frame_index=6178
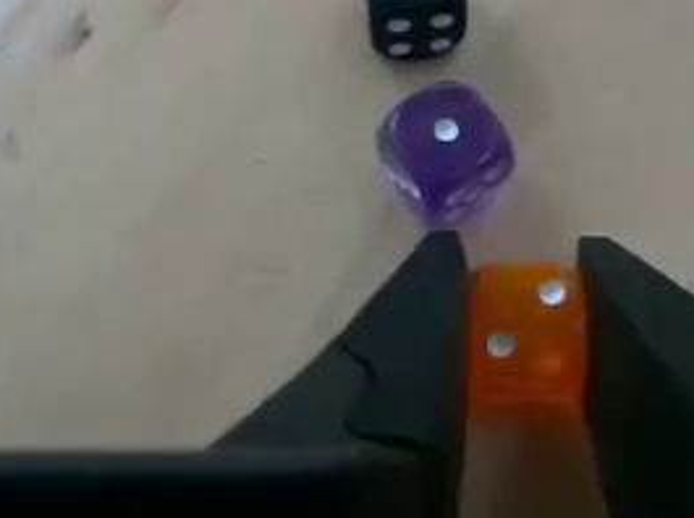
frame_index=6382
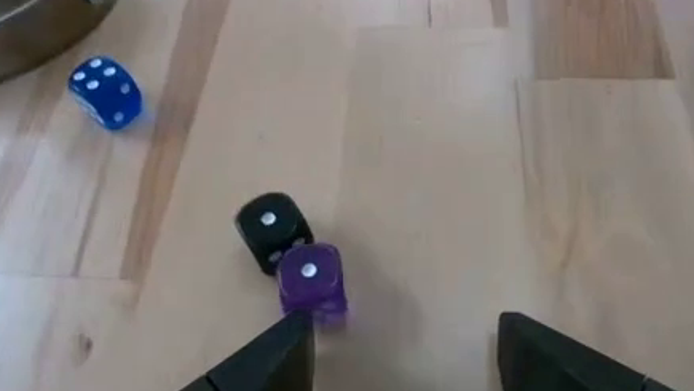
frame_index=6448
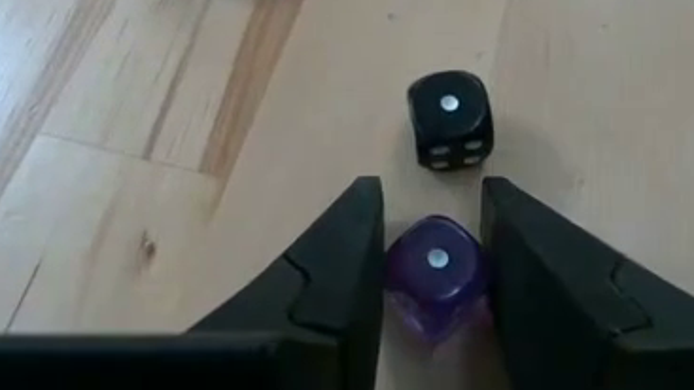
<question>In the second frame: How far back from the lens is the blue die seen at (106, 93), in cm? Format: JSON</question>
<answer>{"result_cm": 13.5}</answer>
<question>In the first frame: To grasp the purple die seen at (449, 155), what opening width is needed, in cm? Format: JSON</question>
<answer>{"result_cm": 1.5}</answer>
